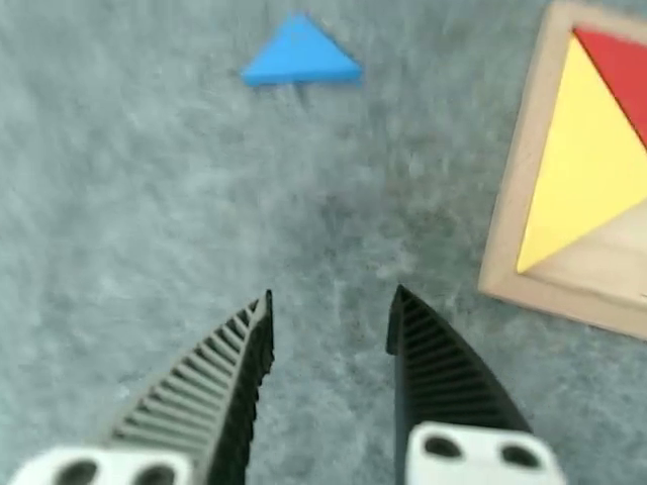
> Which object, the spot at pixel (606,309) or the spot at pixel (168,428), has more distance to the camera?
spot at pixel (606,309)
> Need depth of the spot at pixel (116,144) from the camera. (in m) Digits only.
0.177
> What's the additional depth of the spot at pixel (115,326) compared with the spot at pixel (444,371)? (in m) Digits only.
0.077
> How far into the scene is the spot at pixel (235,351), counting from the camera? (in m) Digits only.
0.101
